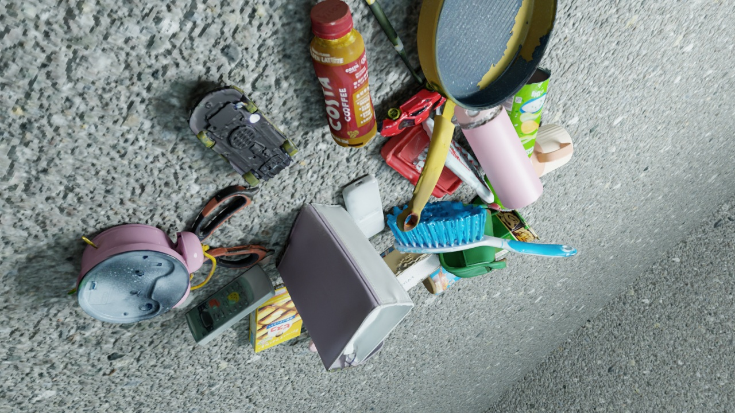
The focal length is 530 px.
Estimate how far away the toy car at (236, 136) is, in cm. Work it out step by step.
Edges: (203, 96), (277, 174)
Real size parallel to the image plane ≈ 11.7 cm
Size in the image = √((277 − 203)² + (174 − 96)²) = 108 px
Depth = focal length × real size ÷ size in the image = 530 × 11.7 ÷ 108 = 57.4 cm
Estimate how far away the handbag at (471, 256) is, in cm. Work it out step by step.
Edges: (441, 266), (497, 249)
Real size parallel to the image plane ≈ 10.5 cm
Size in the image = √((497 − 441)² + (266 − 249)²) = 59 px
Depth = focal length × real size ÷ size in the image = 530 × 10.5 ÷ 59 = 94.3 cm
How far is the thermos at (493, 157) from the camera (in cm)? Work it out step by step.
Edges: (474, 110), (526, 206)
Real size parallel to the image plane ≈ 15.7 cm
Size in the image = √((526 − 474)² + (206 − 110)²) = 109 px
Depth = focal length × real size ÷ size in the image = 530 × 15.7 ÷ 109 = 76.3 cm
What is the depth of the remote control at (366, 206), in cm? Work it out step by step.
Edges: (358, 178), (372, 236)
Real size parallel to the image plane ≈ 9.3 cm
Size in the image = √((372 − 358)² + (236 − 178)²) = 60 px
Depth = focal length × real size ÷ size in the image = 530 × 9.3 ÷ 60 = 82.2 cm
